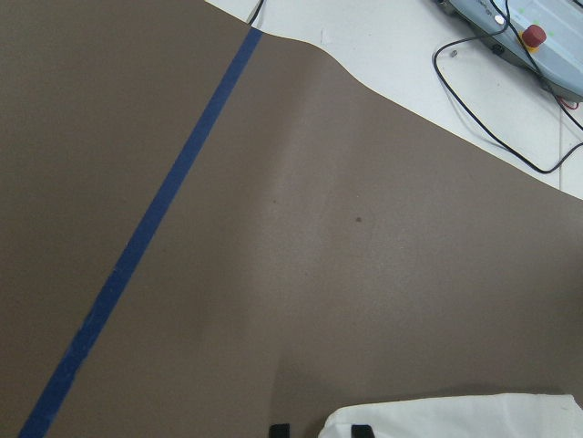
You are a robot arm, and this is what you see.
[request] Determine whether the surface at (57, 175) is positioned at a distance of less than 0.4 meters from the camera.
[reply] yes
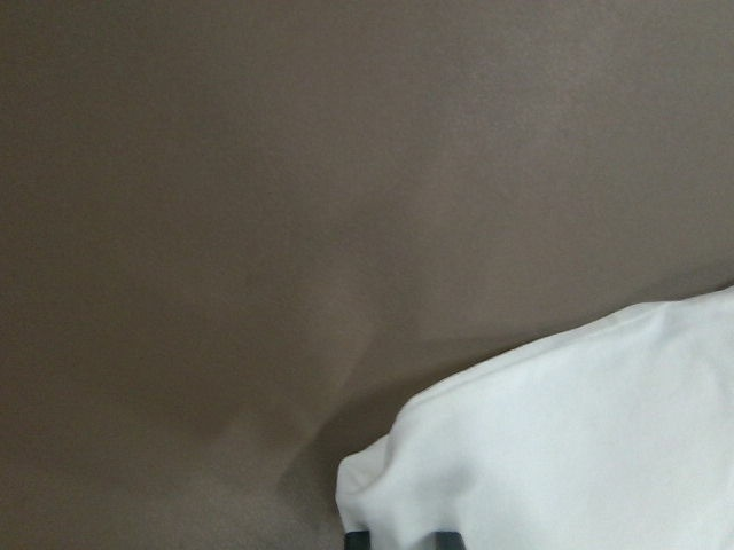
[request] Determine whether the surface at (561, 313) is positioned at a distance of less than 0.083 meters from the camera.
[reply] no
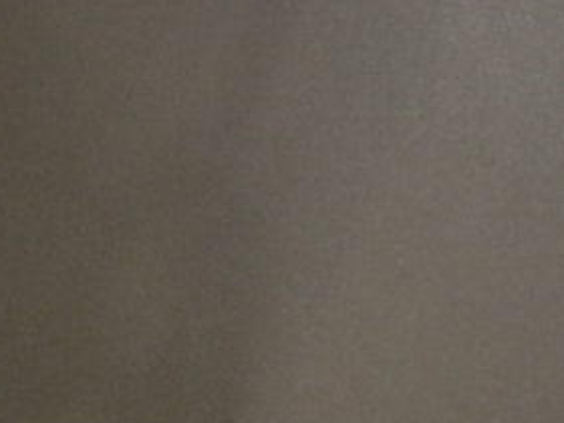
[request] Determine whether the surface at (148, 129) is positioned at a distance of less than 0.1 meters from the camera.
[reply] no
